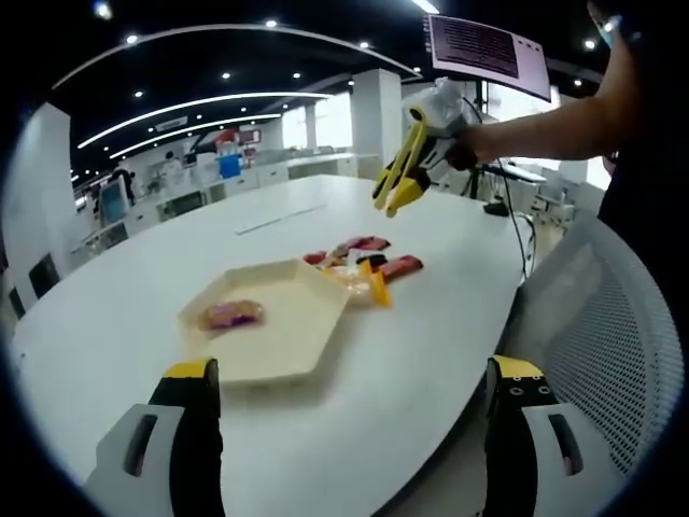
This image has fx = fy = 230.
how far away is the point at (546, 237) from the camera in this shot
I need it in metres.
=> Estimated at 2.258 metres.
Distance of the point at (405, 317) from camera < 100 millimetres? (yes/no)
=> No
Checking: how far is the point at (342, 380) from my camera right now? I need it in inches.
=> That's 7.5 inches.
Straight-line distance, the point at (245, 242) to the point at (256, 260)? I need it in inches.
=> About 4.2 inches.
